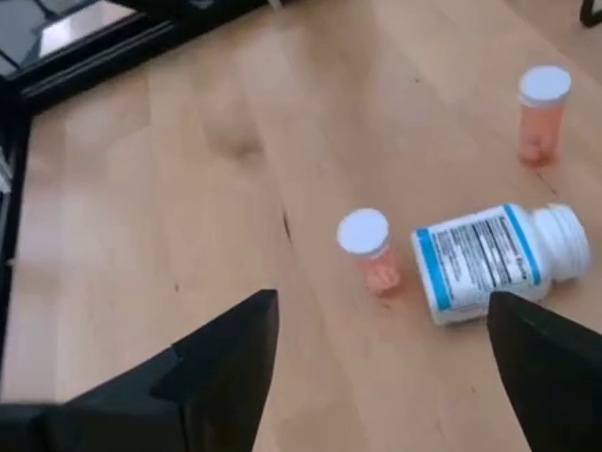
Q1. To guide a person at the camera from the white cap at (364, 229) to the small white-capped medicine bottle at (507, 250), do I say go right or left?
A1. Right

Q2. If the items were numbered upward starting from the bottom of the picture, which of the pinkish-orange bottle at (544, 84) or the small white-capped medicine bottle at (507, 250) gets the larger number?
A2. The pinkish-orange bottle

Q3. When passing the small white-capped medicine bottle at (507, 250) over to the white cap at (364, 229), does the object travel leftward in the photo?
A3. Yes

Q4. Would nudging the pinkish-orange bottle at (544, 84) a little to the left in the camera's view make the gap between the pinkish-orange bottle at (544, 84) and the gripper smaller or larger?
A4. Smaller

